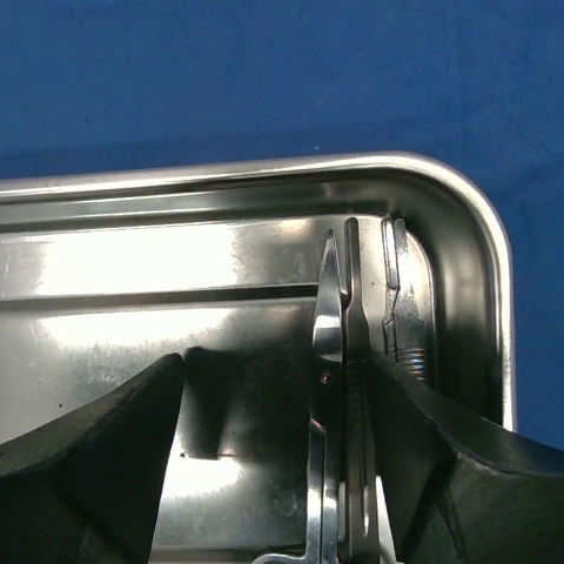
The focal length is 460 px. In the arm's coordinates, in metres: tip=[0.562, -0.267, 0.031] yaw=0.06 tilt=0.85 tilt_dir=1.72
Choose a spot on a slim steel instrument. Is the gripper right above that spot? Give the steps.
Slim steel instrument: at (340, 353)
Spot straight below the gripper: (276, 359)
Offset right in the image ≈ 0.020 m
Offset up in the image ≈ 0.005 m
Image right, in the arm's axes = (cos(yaw), sin(yaw)) = (cos(0.06), sin(0.06)) = (0.998, 0.060)
Image up, in the arm's axes = (-sin(yaw), cos(yaw)) = (-0.060, 0.998)
Move = offset right * image right + offset up * image up = 0.020 * (0.998, 0.060) + 0.005 * (-0.060, 0.998) = (0.020, 0.006) m
Goal = tip + move = (0.562, -0.267) + (0.020, 0.006) = (0.582, -0.261) m
Length of the move = sqrt(0.020^2 + 0.006^2) = 0.021 m
Lined up (within 0.02 m)? 0.021 >= 0.02, so no
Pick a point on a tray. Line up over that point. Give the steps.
Tray: at (93, 294)
Spot straight below the gripper: (276, 359)
Offset right in the image ≈ -0.065 m
Offset up in the image ≈ 0.021 m
Image right, in the arm's axes = (cos(yaw), sin(yaw)) = (cos(0.06), sin(0.06)) = (0.998, 0.060)
Image up, in the arm's axes = (-sin(yaw), cos(yaw)) = (-0.060, 0.998)
Move = offset right * image right + offset up * image up = -0.065 * (0.998, 0.060) + 0.021 * (-0.060, 0.998) = (-0.066, 0.017) m
Goal = tip + move = (0.562, -0.267) + (-0.066, 0.017) = (0.496, -0.250) m
Length of the move = sqrt((-0.066)^2 + 0.017^2) = 0.068 m
Lined up before moving (within 0.02 m)? 0.068 >= 0.02, so no
